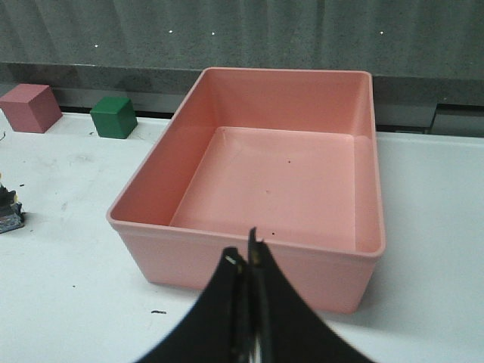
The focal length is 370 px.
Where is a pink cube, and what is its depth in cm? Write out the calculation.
Position in the image: (31, 109)
Edge pixels: (18, 85), (44, 131)
Size in the image = √((44 − 18)² + (131 − 85)²) = 53 px
True size ≈ 9.4 cm
Distance = focal length × true size ÷ size in the image = 370 × 9.4 ÷ 53 = 65.6 cm
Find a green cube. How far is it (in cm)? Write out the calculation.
Position in the image: (113, 116)
Edge pixels: (108, 97), (119, 137)
Size in the image = √((119 − 108)² + (137 − 97)²) = 41 px
True size ≈ 7.1 cm
Distance = focal length × true size ÷ size in the image = 370 × 7.1 ÷ 41 = 64.1 cm
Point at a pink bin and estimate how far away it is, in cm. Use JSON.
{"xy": [268, 149], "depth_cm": 56.1}
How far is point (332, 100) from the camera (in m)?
0.546
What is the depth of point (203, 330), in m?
0.072
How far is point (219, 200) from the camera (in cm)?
48.2
